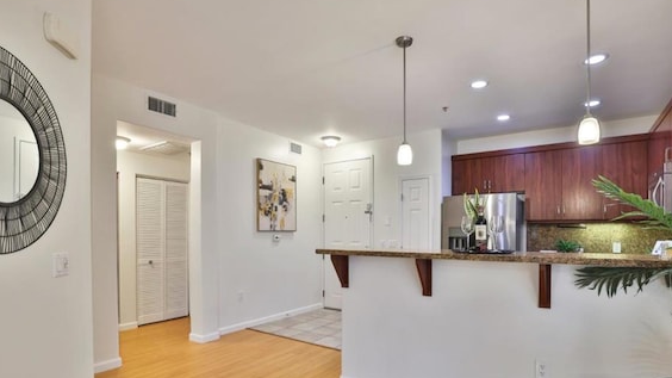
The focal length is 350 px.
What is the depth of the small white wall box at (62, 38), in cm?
170.0
